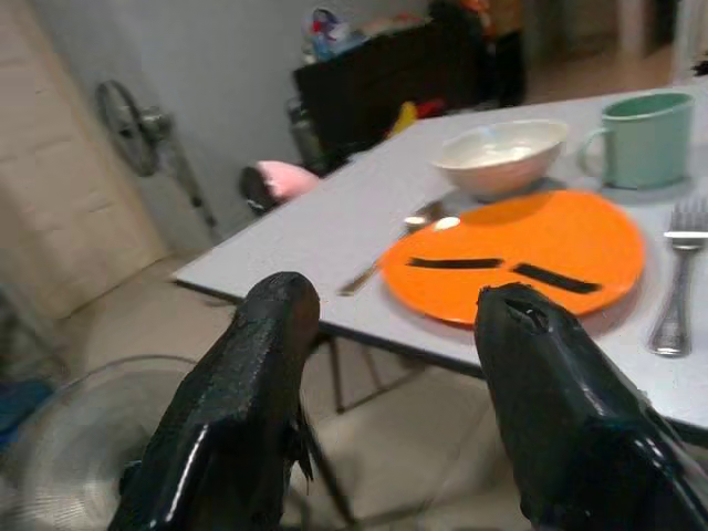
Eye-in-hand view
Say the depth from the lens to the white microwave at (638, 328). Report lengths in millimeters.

No white microwave in view, so I can't say.

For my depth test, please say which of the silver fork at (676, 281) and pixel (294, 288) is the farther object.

That's the silver fork at (676, 281).

